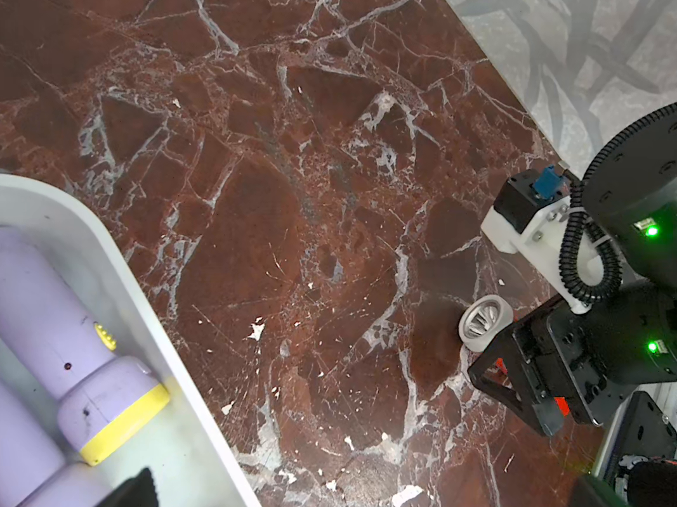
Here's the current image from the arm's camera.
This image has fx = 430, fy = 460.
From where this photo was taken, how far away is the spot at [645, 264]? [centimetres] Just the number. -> 18.5
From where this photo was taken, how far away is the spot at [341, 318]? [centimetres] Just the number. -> 32.9
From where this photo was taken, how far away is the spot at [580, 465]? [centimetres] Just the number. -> 39.0
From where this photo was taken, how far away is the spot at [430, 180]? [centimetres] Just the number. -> 40.7
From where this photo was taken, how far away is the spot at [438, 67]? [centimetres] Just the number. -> 45.6
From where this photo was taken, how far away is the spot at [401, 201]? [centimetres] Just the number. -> 38.5
